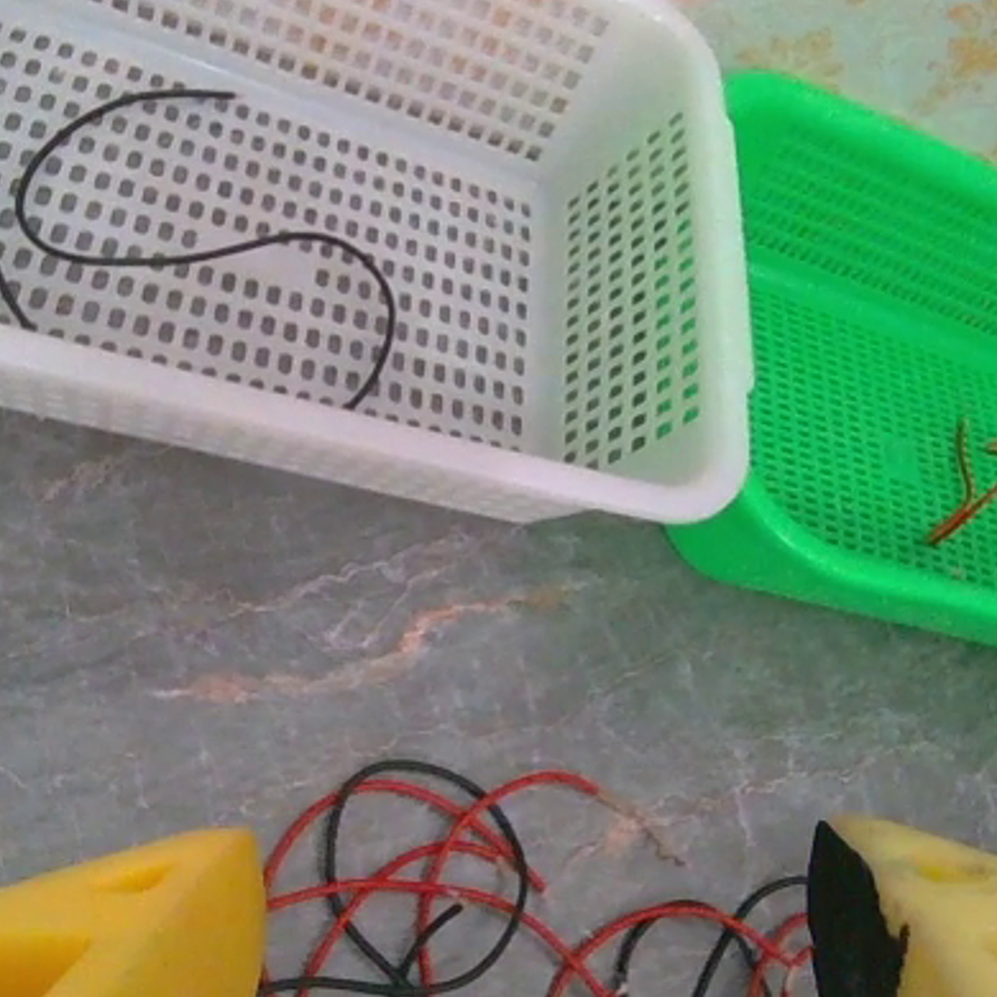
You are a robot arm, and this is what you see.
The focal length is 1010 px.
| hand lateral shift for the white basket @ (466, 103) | Left 3.3 cm |
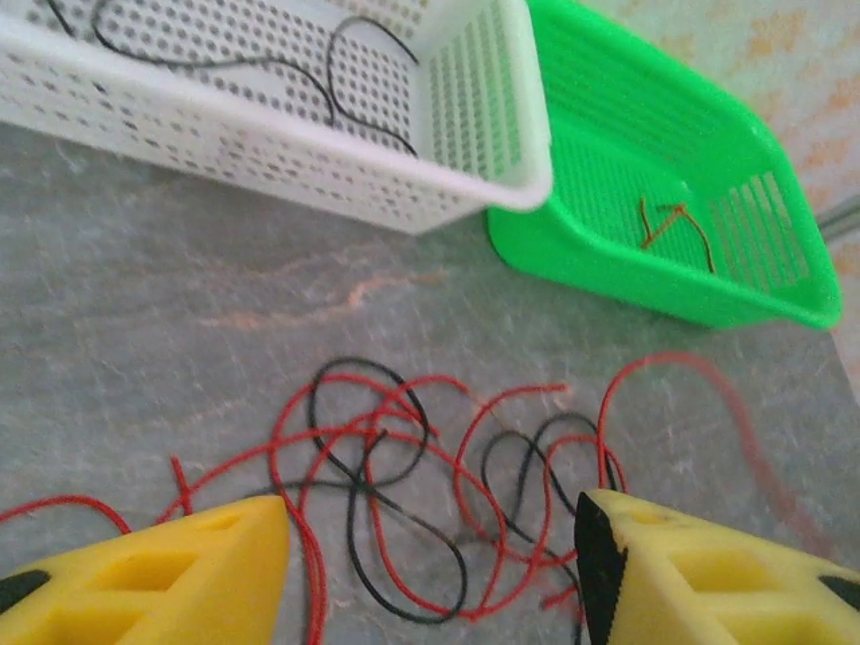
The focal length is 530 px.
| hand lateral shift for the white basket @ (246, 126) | Left 8.4 cm |
